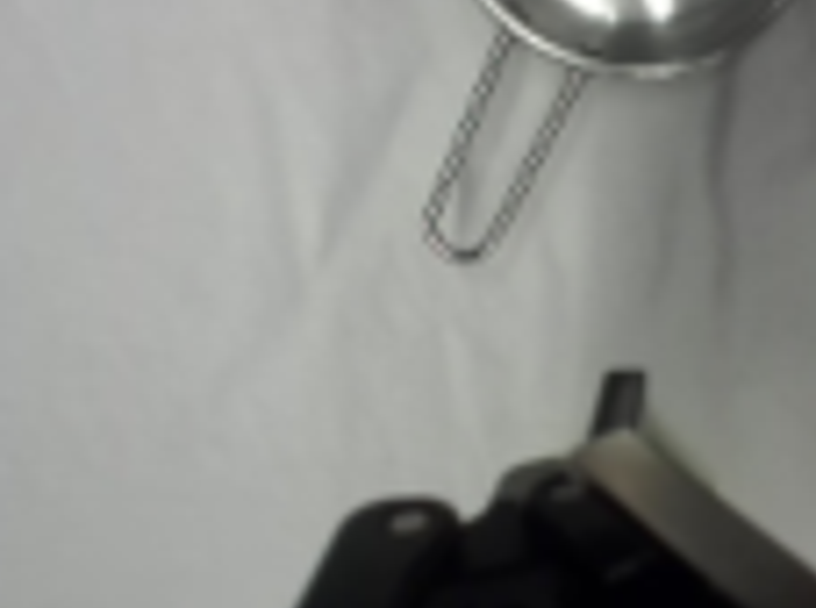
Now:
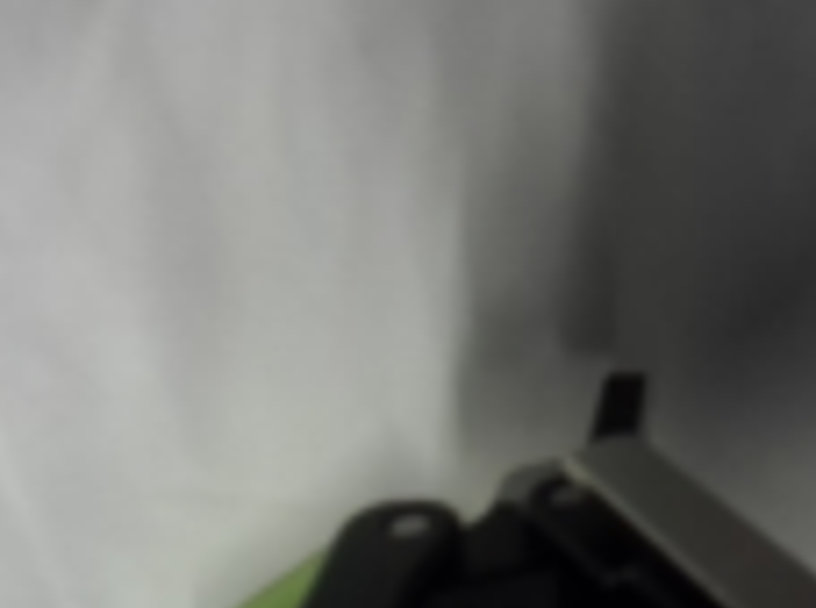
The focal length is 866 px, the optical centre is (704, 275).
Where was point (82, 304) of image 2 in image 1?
[510, 338]
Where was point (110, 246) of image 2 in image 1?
[523, 313]
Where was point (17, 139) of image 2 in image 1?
[494, 274]
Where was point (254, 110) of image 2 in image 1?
[582, 256]
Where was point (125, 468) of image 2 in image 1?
[519, 410]
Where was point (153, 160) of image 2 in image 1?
[543, 278]
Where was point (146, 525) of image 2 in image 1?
[525, 437]
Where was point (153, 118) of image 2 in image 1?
[544, 262]
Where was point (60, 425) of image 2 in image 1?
[495, 391]
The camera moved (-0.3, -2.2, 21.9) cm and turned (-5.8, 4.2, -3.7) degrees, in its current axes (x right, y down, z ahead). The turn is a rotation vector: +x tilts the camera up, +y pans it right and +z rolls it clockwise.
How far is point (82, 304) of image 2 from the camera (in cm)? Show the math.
Same point in image 1: (510, 338)
Lens distortion: small
Without the rotation = (510, 338) rotated by (5.8, -4.2, 3.7) degrees = (442, 236)
Shift in x = 442 - 82 = 360 px
Pixels from centre = 442 - 704 = -262 px
Depth = (focal length * move right - pixels from centre * move ahead) / shift = (866 * (-0.3) - (-262) * 21.9) / 360 = (-259.8 - (-5737.8)) / 360 = 5478 / 360 = 15.2 cm
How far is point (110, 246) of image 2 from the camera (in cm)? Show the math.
Same point in image 1: (523, 313)
Lens distortion: small
Without the rotation = (523, 313) rotated by (5.8, -4.2, 3.7) degrees = (456, 211)
Shift in x = 456 - 110 = 346 px
Pixels from centre = 456 - 704 = -248 px
Depth = (focal length * move right - pixels from centre * move ahead) / shift = (866 * (-0.3) - (-248) * 21.9) / 346 = (-259.8 - (-5431.2)) / 346 = 5171.4 / 346 = 14.9 cm
